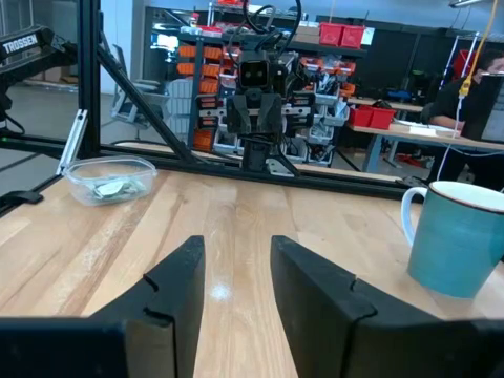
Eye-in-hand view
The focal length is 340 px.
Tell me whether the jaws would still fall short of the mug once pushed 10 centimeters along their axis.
yes

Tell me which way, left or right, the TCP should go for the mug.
right

